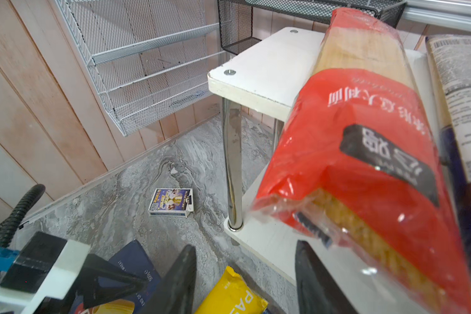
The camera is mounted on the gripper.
To set a cup down as far from the red bag at column 354, row 179 as possible, which side of the image should it go on, right or left?
a. left
b. right
-> a
Drag the red bag at column 354, row 179 horizontally toward the nearest side edge of the frame. Which of its sides is at the front, left or right?
a. left
b. right
-> b
